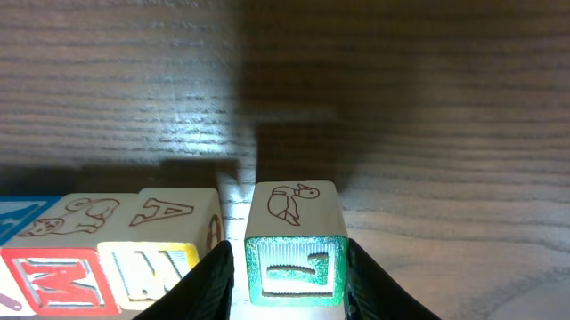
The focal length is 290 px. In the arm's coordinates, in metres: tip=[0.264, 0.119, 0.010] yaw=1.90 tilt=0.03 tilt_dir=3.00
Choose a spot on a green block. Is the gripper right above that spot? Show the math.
Green block: pixel (294, 266)
Spot straight below the gripper: (281, 264)
Offset right in the picture ≈ 0.003 m
Offset up in the picture ≈ 0.006 m
Picture right, in the arm's axes = (cos(yaw), sin(yaw)) = (cos(1.90), sin(1.90)) = (-0.323, 0.946)
Picture up, in the arm's axes = (-sin(yaw), cos(yaw)) = (-0.946, -0.323)
Move = offset right * picture right + offset up * picture up = 0.003 * (-0.323, 0.946) + 0.006 * (-0.946, -0.323) = (-0.007, 0.001) m
Target = tip + move = (0.264, 0.119) + (-0.007, 0.001) = (0.257, 0.120) m
Length of the move = sqrt((-0.007)^2 + 0.001^2) = 0.007 m
Lined up (within 0.02 m)? 0.007 < 0.02, so yes
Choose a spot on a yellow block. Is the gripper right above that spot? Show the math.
Yellow block: pixel (160, 266)
Spot straight below the gripper: (281, 264)
Offset right in the picture ≈ -0.037 m
Offset up in the picture ≈ 0.005 m
Picture right, in the arm's axes = (cos(yaw), sin(yaw)) = (cos(1.90), sin(1.90)) = (-0.323, 0.946)
Picture up, in the arm's axes = (-sin(yaw), cos(yaw)) = (-0.946, -0.323)
Move = offset right * picture right + offset up * picture up = -0.037 * (-0.323, 0.946) + 0.005 * (-0.946, -0.323) = (0.007, -0.037) m
Target = tip + move = (0.264, 0.119) + (0.007, -0.037) = (0.271, 0.082) m
Length of the move = sqrt(0.007^2 + (-0.037)^2) = 0.038 m
Lined up (within 0.02 m)? 0.038 >= 0.02, so no
